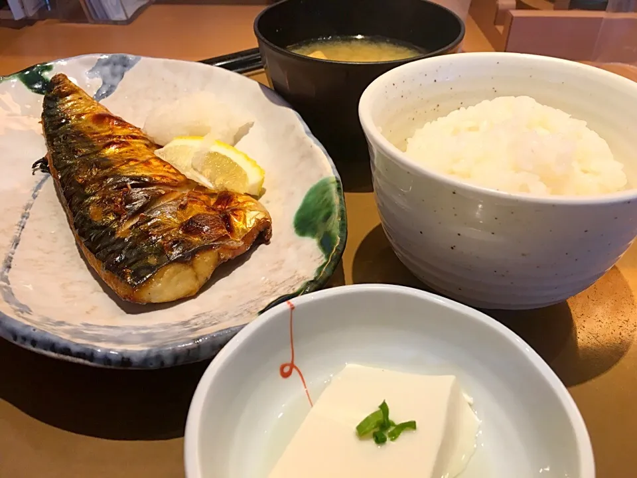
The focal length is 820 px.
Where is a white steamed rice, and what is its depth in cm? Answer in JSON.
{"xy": [519, 150], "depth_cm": 35.0}
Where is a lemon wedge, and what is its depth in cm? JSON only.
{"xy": [214, 164], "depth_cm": 45.1}
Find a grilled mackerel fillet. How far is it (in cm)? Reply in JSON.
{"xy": [139, 204], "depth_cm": 40.8}
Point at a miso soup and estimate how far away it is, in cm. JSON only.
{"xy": [356, 48], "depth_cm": 53.0}
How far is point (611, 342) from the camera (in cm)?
37.1
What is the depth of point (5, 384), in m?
0.350
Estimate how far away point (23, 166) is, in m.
0.467
